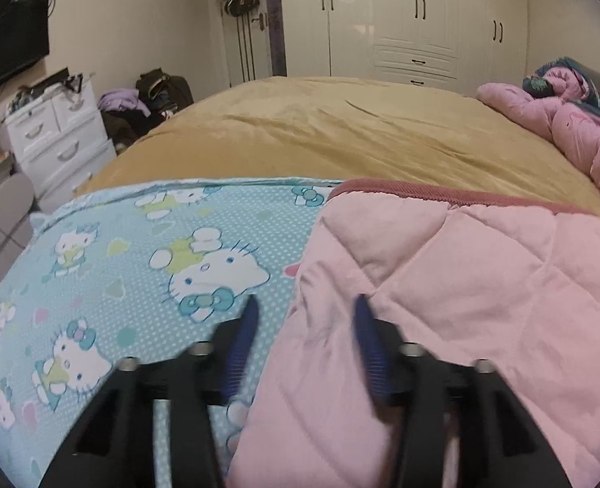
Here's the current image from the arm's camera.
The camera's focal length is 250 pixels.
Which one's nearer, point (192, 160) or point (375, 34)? Point (192, 160).
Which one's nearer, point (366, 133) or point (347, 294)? Point (347, 294).
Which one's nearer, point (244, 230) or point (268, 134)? Point (244, 230).
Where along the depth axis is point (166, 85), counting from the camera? 133.1 cm.
